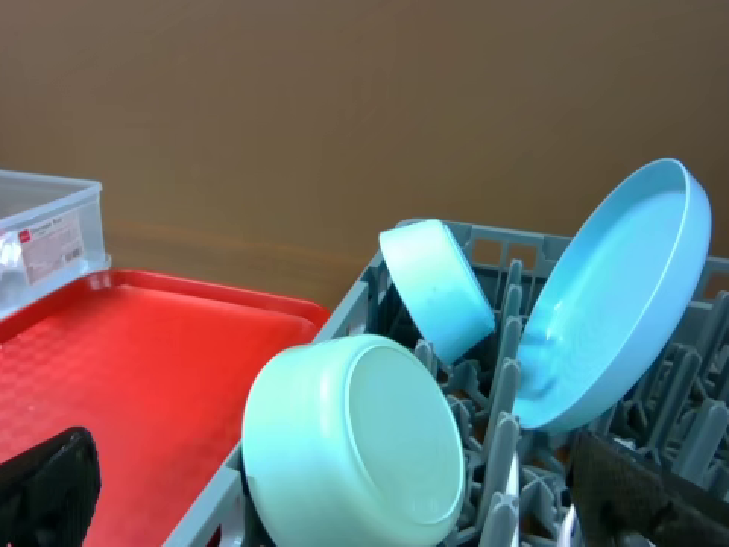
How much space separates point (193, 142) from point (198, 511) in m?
0.576

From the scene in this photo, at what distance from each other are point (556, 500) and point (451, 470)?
103 mm

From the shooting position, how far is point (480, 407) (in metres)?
0.382

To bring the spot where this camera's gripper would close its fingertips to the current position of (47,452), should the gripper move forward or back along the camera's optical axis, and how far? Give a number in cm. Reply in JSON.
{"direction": "back", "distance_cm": 1.8}

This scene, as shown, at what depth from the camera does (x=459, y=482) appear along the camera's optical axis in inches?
9.41

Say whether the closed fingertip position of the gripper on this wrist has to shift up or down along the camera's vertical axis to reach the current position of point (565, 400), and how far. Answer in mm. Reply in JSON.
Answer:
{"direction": "down", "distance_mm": 32}

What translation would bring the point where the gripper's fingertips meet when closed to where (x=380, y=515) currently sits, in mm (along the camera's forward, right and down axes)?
(98, 12, 60)

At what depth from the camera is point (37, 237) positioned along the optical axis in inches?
18.24

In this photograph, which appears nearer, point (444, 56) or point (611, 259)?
point (611, 259)

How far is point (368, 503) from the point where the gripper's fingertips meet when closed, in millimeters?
111

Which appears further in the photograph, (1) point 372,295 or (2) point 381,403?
(1) point 372,295

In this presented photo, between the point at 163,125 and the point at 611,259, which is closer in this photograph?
the point at 611,259

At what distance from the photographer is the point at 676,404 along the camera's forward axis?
1.150 feet

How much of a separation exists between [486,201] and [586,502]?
52.3cm

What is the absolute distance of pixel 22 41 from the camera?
2.192 feet

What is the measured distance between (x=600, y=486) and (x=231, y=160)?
639mm

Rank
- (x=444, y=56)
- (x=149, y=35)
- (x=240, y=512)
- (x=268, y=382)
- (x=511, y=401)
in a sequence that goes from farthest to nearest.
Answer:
(x=149, y=35) > (x=444, y=56) > (x=511, y=401) > (x=268, y=382) > (x=240, y=512)

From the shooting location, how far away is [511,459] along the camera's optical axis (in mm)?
259

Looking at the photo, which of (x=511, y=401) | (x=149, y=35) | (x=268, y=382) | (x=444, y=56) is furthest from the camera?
(x=149, y=35)

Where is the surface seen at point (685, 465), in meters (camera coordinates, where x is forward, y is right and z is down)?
(0.289, 0.182, 0.109)

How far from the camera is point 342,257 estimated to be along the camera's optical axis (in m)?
0.655

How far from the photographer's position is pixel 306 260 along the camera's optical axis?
25.13 inches

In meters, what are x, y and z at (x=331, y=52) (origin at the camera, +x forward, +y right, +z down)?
(0.568, -0.039, -0.256)

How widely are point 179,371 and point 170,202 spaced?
37.7 centimetres

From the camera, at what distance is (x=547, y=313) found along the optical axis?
407 millimetres

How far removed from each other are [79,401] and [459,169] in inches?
17.79

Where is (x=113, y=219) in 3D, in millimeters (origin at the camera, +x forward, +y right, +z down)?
(738, -390, -84)
